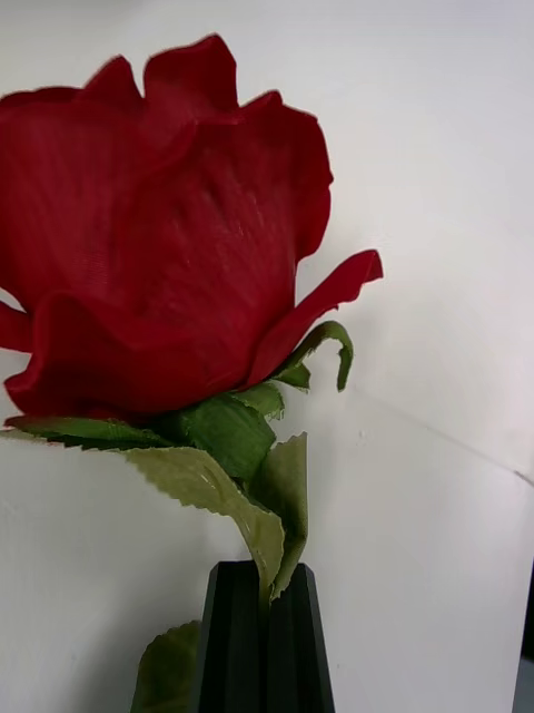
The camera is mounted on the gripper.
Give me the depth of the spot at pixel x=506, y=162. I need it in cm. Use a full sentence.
The spot at pixel x=506, y=162 has a depth from the camera of 18.9 cm.
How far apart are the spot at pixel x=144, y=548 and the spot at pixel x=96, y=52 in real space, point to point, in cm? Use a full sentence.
As the crow flies, the spot at pixel x=144, y=548 to the spot at pixel x=96, y=52 is 15.2 cm.
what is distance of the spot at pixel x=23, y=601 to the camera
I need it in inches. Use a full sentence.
From the viewpoint of this photo, the spot at pixel x=23, y=601 is 3.9 in away.
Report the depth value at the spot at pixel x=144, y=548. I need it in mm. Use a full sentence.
From the viewpoint of this photo, the spot at pixel x=144, y=548 is 110 mm away.
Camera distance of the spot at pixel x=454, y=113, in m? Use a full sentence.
The depth of the spot at pixel x=454, y=113 is 0.187 m.
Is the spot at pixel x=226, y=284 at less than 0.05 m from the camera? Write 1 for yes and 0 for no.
0
